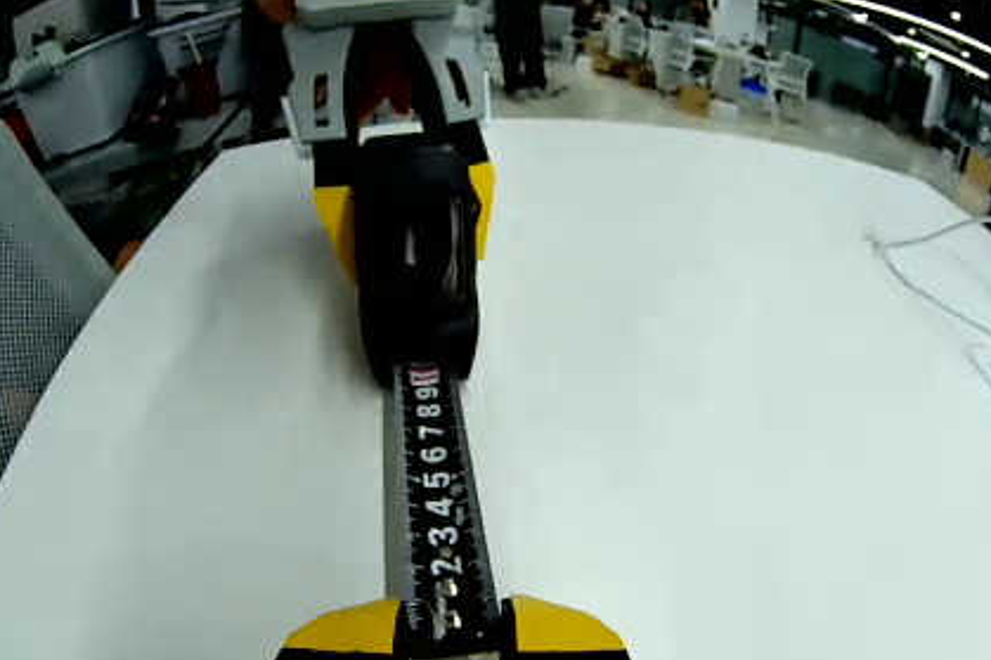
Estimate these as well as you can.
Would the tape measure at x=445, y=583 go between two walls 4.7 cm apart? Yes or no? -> Yes.
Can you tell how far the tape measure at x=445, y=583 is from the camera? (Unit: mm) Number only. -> 120
